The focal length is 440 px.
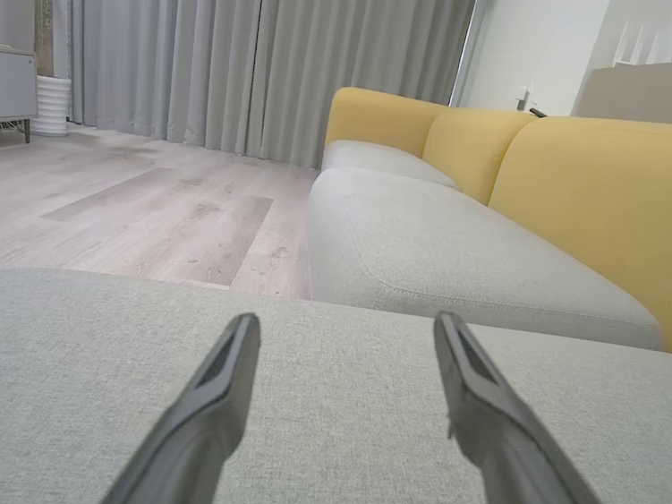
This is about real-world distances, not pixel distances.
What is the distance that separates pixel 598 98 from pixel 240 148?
2.693 m

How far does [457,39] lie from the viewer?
3502 mm

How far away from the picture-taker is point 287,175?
10.411 feet

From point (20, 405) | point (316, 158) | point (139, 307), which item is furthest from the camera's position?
point (316, 158)

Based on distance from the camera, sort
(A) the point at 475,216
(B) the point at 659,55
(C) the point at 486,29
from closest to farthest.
(A) the point at 475,216, (B) the point at 659,55, (C) the point at 486,29

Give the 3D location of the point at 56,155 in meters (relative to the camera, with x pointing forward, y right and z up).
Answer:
(2.417, -1.514, 0.523)

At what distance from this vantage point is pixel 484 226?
1.005m

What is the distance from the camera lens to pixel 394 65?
354.0cm

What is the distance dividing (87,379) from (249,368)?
23.1cm

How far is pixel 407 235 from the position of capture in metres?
0.818

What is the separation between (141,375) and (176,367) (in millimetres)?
23

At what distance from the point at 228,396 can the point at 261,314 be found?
1.058 ft

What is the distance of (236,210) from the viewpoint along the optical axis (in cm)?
206.6

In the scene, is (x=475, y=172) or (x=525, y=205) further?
(x=475, y=172)

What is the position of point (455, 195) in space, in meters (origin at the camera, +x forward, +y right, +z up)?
(1.382, 0.374, 0.175)

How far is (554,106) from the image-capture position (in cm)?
196.1

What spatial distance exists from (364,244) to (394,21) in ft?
10.457

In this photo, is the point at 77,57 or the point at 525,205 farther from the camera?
the point at 77,57

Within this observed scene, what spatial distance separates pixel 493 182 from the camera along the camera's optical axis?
1746 millimetres

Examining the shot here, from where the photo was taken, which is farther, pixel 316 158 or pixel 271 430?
pixel 316 158

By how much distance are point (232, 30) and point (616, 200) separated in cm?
319.7

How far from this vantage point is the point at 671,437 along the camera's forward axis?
0.303 meters

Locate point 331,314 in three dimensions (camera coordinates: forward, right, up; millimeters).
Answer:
(425, -4, -62)
